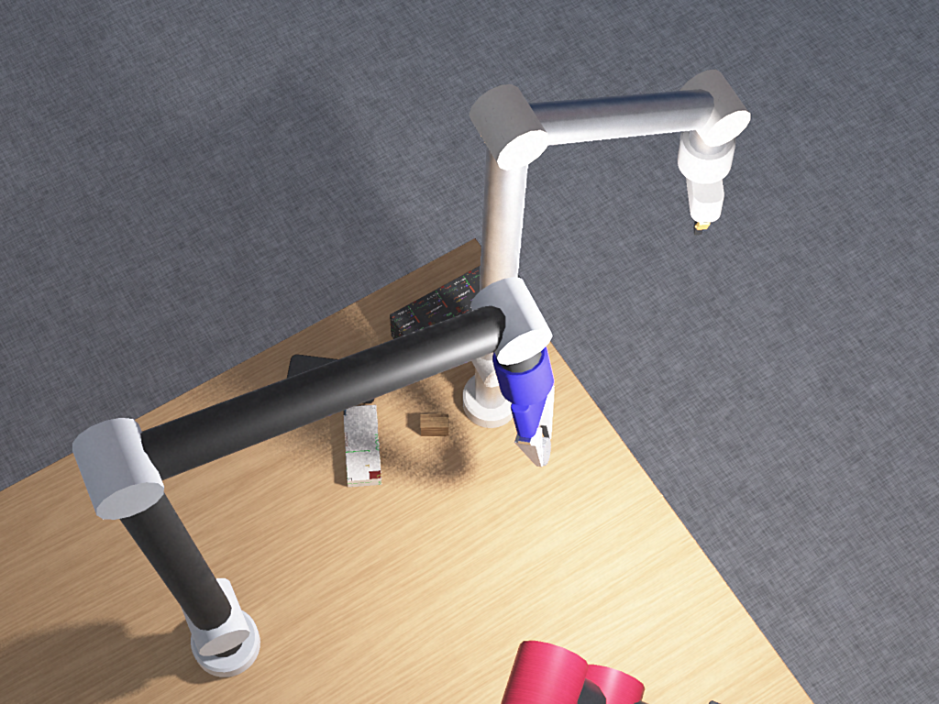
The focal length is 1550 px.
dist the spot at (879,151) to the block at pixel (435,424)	1.83 m
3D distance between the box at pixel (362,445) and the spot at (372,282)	1.25 m
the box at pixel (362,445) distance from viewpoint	2.36 m
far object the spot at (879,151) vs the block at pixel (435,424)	the spot at (879,151)
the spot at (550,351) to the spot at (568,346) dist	1.04 m
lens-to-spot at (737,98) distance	1.94 m
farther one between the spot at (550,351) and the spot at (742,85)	the spot at (742,85)
